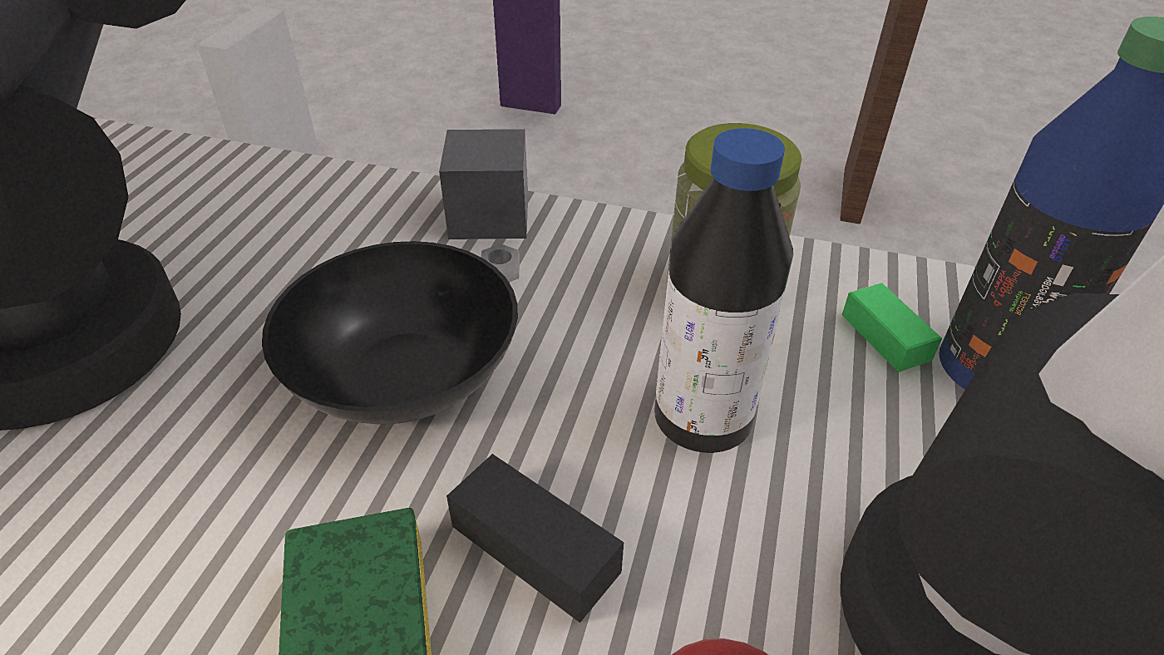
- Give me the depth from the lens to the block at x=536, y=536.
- Roughly 14.3 inches from the viewpoint.
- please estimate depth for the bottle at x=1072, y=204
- Its depth is about 14.7 inches.
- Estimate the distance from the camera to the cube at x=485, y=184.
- Somewhere near 21.4 inches.
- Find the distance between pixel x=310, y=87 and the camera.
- It's roughly 96.4 inches from the lens.
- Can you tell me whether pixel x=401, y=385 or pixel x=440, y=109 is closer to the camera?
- Pixel x=401, y=385 sits closer.
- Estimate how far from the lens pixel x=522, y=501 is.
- Looks like 14.8 inches.
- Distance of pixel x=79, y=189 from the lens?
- Somewhere near 16.0 inches.
